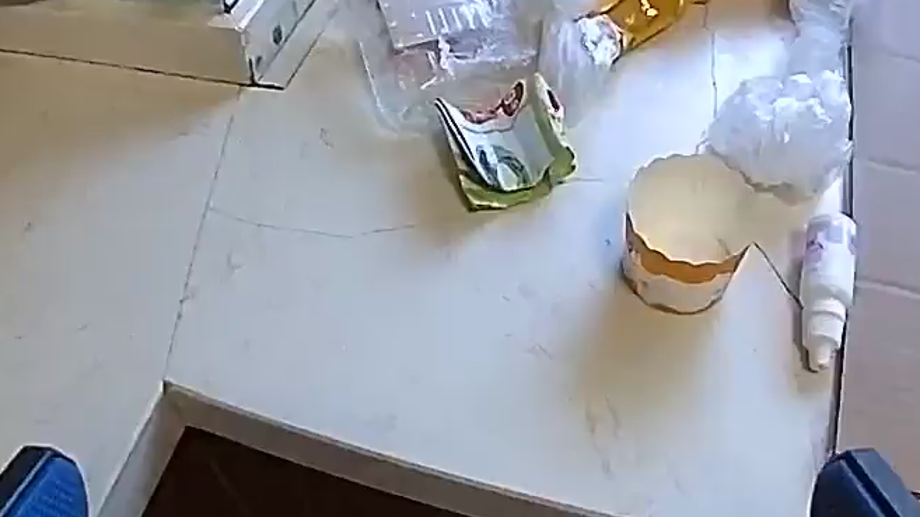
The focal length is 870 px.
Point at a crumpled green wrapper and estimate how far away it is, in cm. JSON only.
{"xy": [507, 143], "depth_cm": 41.9}
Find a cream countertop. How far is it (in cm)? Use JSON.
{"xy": [444, 357], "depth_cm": 36.3}
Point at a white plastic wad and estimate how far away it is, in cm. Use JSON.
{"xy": [780, 129], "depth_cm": 39.0}
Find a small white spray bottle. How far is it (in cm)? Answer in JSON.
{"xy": [825, 280], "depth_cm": 35.2}
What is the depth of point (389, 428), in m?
0.343
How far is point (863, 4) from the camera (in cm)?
48.9
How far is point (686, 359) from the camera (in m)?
0.355
